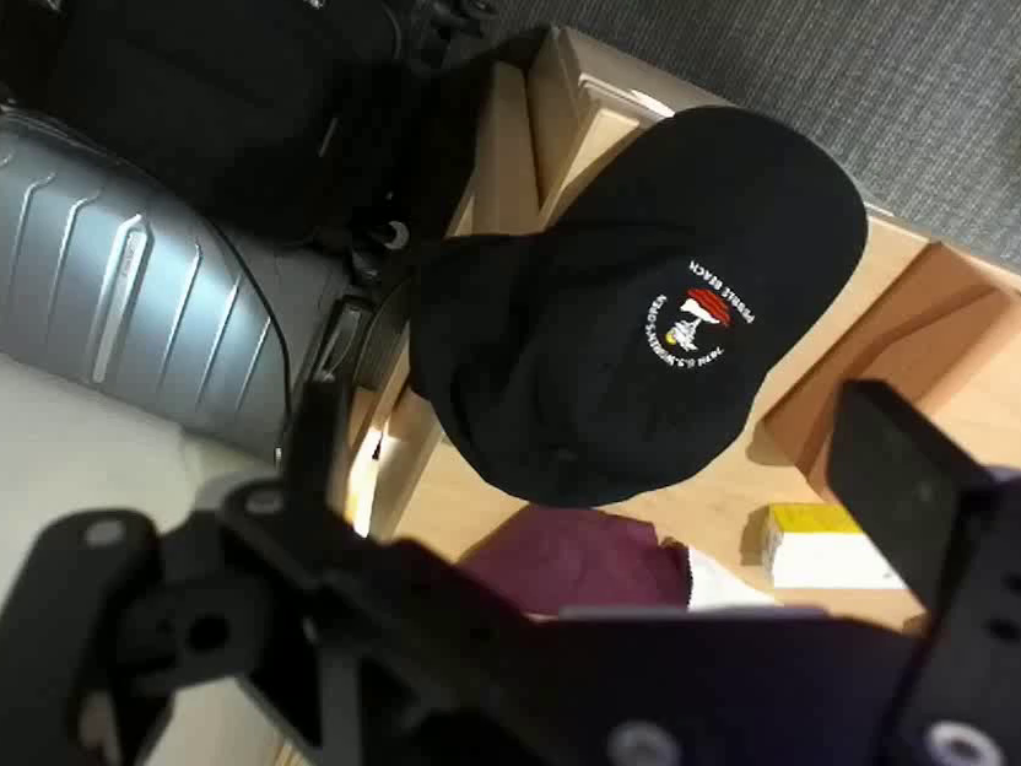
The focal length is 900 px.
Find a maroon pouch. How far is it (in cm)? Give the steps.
Pixel: (581, 562)
Edge pixels: (466, 555), (690, 571)
Size in pixels = √((690 − 466)² + (571 − 555)²) = 225 px
Real size ≈ 16.3 cm
Distance = focal length × real size / size in pixels = 900 × 16.3 / 225 = 65.2 cm
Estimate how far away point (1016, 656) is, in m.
0.082
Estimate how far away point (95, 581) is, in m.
0.098
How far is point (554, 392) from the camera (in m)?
0.493
